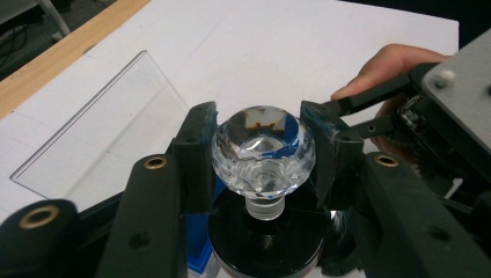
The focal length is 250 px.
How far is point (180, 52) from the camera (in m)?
0.364
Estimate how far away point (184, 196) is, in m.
0.080
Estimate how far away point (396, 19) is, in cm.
39.8
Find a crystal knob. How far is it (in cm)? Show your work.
Position in the image: (263, 146)
Opposite edges: (229, 187), (303, 125)
Size in the image = √((303 - 229)² + (187 - 125)²) = 97 px
Real size ≈ 3.6 cm
Depth = focal length · real size / size in the image = 250 · 3.6 / 97 = 9.3 cm
